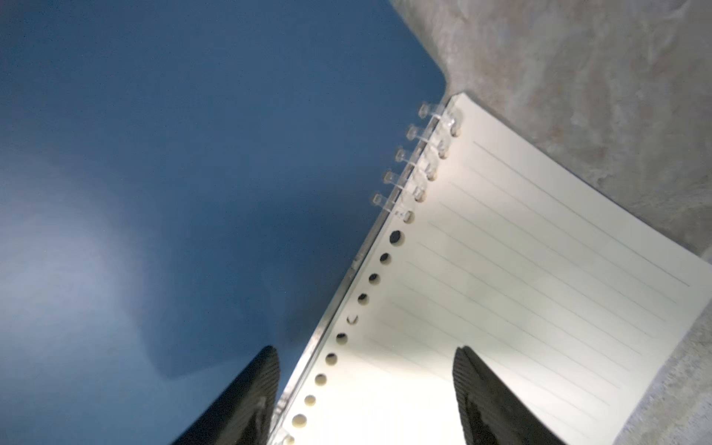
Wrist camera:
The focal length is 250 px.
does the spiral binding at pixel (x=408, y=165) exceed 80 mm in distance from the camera yep
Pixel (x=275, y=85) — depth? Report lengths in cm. 9.1 cm
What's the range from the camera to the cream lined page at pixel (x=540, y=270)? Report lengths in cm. 12.2 cm
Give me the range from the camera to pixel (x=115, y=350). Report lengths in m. 0.106 m
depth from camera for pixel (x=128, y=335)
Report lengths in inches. 4.1 in
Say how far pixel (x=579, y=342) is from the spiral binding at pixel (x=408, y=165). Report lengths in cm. 12.4 cm
